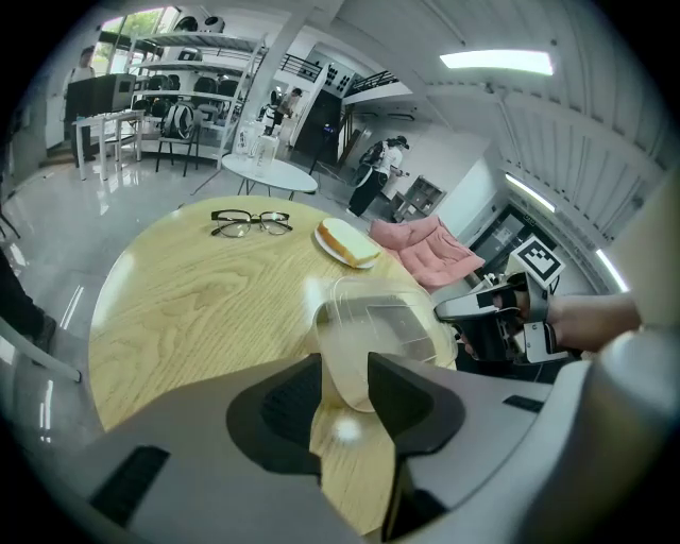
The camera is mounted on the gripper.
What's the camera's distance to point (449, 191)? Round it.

9 feet

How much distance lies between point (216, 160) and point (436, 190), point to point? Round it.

14 feet

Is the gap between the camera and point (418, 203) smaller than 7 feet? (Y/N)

N

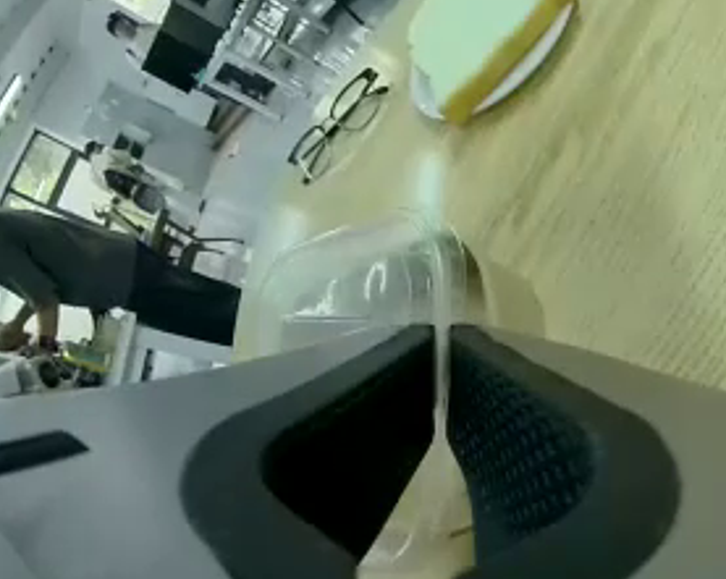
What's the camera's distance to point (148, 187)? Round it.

16 feet

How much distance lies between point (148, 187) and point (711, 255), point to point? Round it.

19 feet

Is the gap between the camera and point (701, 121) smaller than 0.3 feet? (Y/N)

N

